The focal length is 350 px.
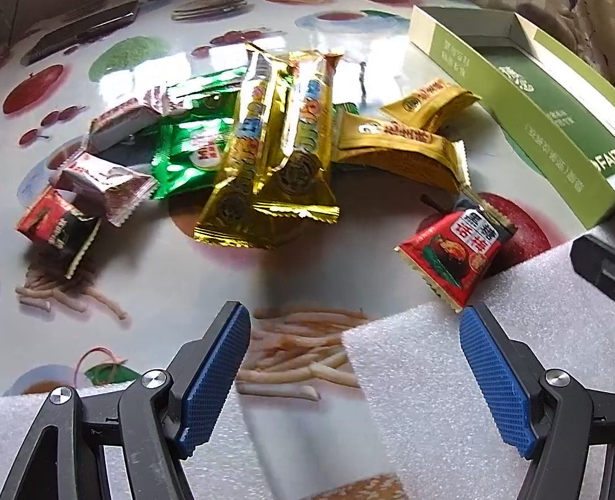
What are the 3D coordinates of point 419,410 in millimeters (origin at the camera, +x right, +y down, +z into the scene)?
(41, 64, 122)

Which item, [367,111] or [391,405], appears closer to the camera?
[391,405]

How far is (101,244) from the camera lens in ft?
0.542

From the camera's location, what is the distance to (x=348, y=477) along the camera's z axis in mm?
113

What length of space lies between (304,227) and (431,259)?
0.062 meters

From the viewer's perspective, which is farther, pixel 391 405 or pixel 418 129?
pixel 418 129

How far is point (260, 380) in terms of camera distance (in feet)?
0.438

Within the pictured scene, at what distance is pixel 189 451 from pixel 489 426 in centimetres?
11.2

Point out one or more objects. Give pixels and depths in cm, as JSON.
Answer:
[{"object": "red packet", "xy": [454, 253], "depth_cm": 14.6}, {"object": "yellow packets", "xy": [406, 142], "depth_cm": 17.3}, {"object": "gold bars", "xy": [275, 153], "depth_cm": 15.6}, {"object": "green packets", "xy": [189, 153], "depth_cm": 18.1}]

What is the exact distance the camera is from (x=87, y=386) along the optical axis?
0.128 m

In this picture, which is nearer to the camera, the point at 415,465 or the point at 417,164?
the point at 415,465

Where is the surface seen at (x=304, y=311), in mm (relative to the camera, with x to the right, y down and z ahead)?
(-1, 27, 149)

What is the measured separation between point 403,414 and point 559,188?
17.3 centimetres

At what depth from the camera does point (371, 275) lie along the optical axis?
158 mm

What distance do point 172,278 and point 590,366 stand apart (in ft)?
0.669

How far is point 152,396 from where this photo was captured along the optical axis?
2.84 inches

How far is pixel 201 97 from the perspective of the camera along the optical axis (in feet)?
0.674

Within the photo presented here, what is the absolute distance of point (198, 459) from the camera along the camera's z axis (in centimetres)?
11.3
